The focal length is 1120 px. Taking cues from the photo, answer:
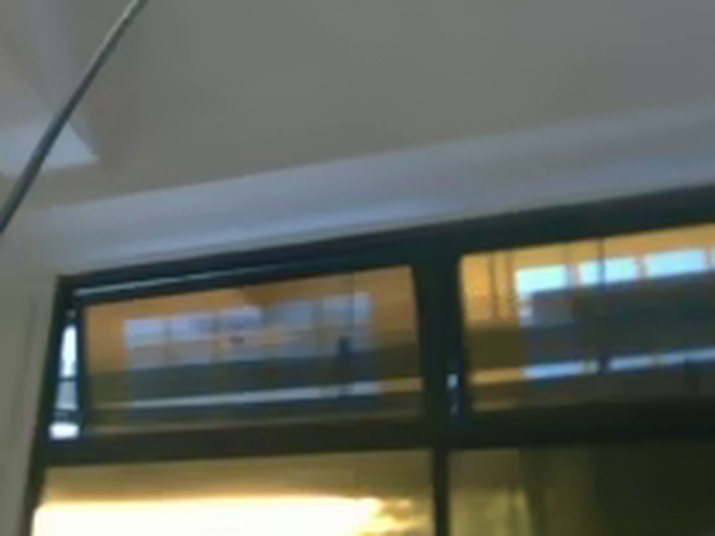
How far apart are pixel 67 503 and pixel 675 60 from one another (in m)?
2.148

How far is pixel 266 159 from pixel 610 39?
3.291 ft

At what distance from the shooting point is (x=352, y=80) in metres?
2.984

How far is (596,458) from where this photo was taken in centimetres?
301.2

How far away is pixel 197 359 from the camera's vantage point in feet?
11.579

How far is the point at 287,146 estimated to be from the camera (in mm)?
3213

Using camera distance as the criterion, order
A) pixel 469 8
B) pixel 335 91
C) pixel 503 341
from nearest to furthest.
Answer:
pixel 469 8, pixel 335 91, pixel 503 341

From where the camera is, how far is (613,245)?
324.2 cm

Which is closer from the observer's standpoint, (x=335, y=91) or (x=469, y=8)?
(x=469, y=8)

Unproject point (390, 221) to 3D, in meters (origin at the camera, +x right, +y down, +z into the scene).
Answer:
(0.083, -0.141, 3.441)

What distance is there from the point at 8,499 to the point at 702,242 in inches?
84.70

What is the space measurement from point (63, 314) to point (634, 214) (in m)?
1.852

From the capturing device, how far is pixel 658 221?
10.606 ft

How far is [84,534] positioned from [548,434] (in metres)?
1.396

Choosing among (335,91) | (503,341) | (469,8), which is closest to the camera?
(469,8)

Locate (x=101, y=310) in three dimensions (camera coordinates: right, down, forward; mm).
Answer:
(-876, 149, 3742)

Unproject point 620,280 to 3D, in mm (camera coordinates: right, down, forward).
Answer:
(679, 28, 3196)

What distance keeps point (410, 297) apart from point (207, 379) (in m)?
0.676

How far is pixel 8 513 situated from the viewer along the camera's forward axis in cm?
339.6

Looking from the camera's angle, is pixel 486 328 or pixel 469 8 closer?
pixel 469 8

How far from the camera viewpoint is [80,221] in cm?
359.2

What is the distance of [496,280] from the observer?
10.869ft
